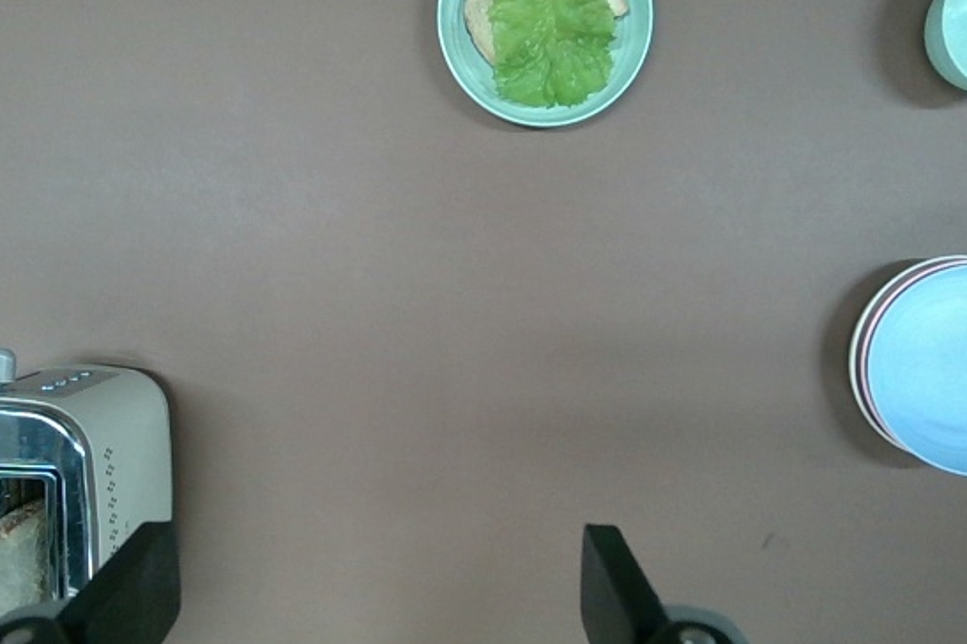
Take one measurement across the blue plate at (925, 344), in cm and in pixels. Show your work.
True size ≈ 17.4 cm
Edge pixels: (924, 278), (924, 459)
Apparent size = 459 - 278 = 181 px
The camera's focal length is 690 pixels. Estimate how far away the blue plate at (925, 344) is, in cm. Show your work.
Distance = focal length · true size / apparent size = 690 · 17.4 / 181 = 66.3 cm
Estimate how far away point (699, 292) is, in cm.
67.6
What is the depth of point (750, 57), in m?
0.658
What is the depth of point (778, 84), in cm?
66.0
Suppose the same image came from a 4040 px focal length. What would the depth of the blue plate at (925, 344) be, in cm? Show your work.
Distance = focal length · true size / apparent size = 4040 · 17.4 / 181 = 388.4 cm
